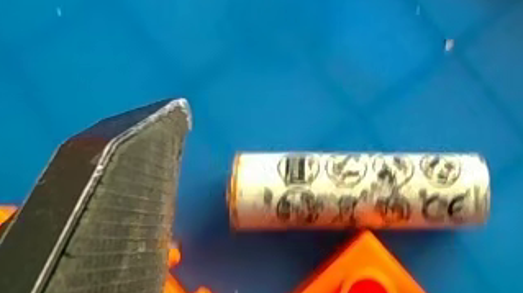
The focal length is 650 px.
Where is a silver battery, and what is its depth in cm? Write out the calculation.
Location: (359, 192)
Edge pixels: (228, 191), (491, 191)
Span in pixels = 491 - 228 = 263 px
Physical span ≈ 4.7 cm
Distance = focal length · physical span / span in pixels = 650 · 4.7 / 263 = 11.6 cm
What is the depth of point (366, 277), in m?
0.10
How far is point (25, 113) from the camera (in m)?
0.13
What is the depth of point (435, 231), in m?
0.13
